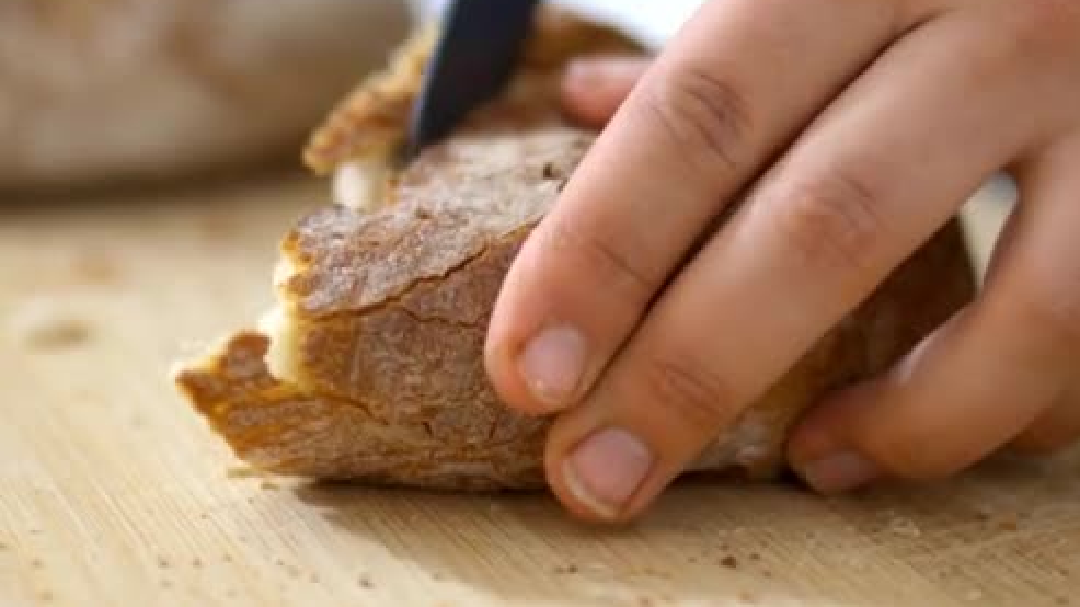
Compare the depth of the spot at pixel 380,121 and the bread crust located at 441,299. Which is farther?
the spot at pixel 380,121
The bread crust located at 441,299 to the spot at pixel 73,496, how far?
6.8 cm
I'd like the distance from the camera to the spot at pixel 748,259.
37.9 cm
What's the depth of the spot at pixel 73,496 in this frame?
40.5 cm
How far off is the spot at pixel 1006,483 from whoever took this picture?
42.3 cm
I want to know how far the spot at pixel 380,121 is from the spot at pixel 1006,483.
13.0 cm
